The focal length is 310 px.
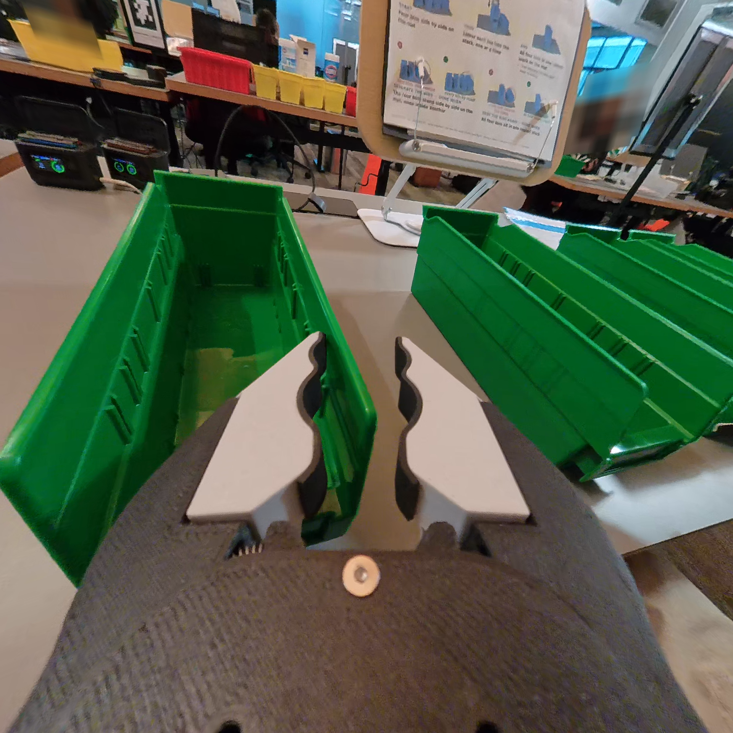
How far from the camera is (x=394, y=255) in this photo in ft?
1.597

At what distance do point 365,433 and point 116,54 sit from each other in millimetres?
2080

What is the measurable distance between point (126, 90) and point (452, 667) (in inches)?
74.59

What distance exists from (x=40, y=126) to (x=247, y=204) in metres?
0.404

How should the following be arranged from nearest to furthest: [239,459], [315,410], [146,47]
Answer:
1. [239,459]
2. [315,410]
3. [146,47]

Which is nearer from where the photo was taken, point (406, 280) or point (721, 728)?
point (721, 728)

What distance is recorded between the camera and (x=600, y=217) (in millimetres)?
2804

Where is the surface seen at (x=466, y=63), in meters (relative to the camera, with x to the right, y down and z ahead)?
(0.130, -0.395, 0.402)

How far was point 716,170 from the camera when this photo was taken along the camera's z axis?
3.561m

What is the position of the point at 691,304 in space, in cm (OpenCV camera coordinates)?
(31.5, -6.0, 29.8)

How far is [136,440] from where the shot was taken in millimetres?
142

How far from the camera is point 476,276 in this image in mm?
273

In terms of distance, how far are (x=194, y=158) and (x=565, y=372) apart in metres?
3.086

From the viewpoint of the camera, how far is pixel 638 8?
4858 mm

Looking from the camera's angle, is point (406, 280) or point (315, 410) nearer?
point (315, 410)

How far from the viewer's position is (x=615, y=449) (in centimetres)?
19.5

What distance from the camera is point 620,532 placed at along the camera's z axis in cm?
21.0
